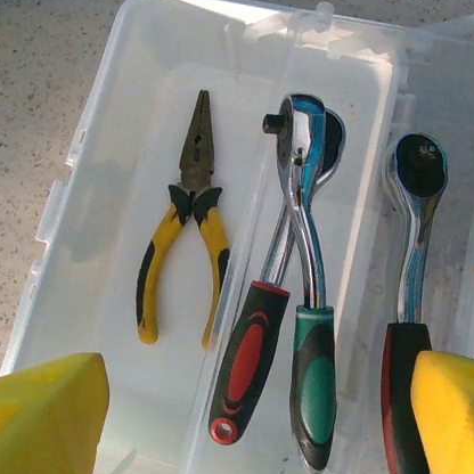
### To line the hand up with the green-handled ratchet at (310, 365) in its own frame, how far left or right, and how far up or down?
right: 0.8 in and down: 2.3 in

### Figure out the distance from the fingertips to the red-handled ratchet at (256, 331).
3.6 in

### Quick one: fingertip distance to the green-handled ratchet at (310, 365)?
3.4 in

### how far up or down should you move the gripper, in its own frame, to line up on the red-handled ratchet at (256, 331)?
down: 2.1 in

